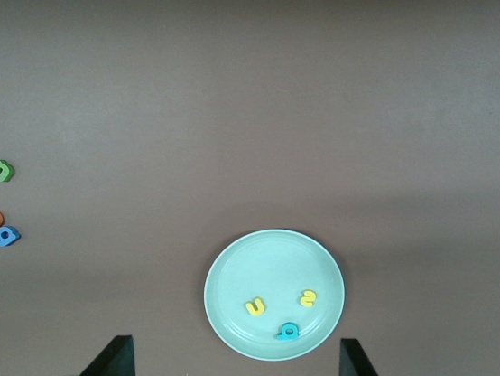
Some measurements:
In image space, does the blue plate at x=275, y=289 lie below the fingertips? No
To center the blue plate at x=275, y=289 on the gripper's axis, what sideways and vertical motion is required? Right by 32 millimeters; down by 84 millimeters
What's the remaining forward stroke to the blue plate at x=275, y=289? Roughly 338 millimeters
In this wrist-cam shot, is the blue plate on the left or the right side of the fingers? Right
